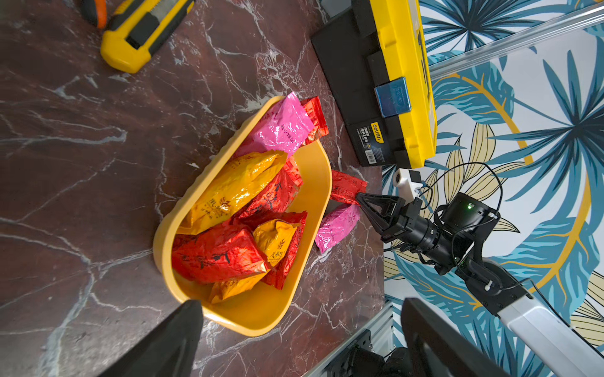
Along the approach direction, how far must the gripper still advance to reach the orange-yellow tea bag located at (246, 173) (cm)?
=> approximately 11.6 centimetres
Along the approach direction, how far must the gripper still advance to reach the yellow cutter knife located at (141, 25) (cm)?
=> approximately 16.9 centimetres
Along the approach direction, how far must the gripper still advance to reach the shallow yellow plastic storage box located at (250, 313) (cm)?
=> approximately 8.8 centimetres
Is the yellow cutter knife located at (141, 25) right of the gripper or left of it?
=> left
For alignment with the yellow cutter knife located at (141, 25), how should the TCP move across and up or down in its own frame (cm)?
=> 14.3 centimetres left, then 12.4 centimetres up
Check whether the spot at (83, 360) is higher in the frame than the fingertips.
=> no
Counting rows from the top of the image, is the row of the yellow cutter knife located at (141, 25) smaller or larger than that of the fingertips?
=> smaller
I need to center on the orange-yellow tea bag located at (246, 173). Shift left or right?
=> left
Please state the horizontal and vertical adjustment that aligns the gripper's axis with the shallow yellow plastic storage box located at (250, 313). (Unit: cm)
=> 5.6 centimetres left, then 13.5 centimetres down
